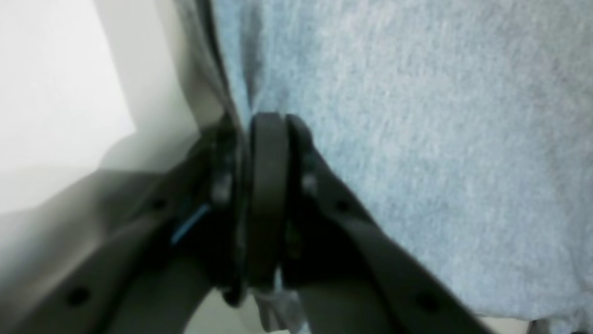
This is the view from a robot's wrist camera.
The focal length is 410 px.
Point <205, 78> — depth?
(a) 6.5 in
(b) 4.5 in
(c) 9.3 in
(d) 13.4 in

(b)

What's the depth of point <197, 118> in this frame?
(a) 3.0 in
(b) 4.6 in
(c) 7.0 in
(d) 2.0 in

(b)

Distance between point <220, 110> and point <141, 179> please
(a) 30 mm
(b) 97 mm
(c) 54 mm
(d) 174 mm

(a)

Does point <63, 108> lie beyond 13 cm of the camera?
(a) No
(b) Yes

(a)

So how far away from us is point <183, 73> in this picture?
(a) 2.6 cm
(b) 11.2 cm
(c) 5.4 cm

(b)

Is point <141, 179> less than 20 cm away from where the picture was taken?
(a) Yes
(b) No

(a)

